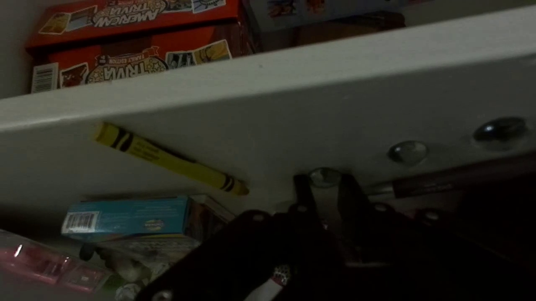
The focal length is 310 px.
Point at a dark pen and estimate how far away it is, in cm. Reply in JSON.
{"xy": [457, 177], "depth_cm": 15.5}
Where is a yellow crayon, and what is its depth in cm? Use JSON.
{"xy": [172, 161], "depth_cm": 14.9}
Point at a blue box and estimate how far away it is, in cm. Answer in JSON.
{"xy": [126, 217], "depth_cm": 18.7}
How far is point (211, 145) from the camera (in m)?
0.145
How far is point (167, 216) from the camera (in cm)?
18.1
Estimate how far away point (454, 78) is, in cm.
10.2
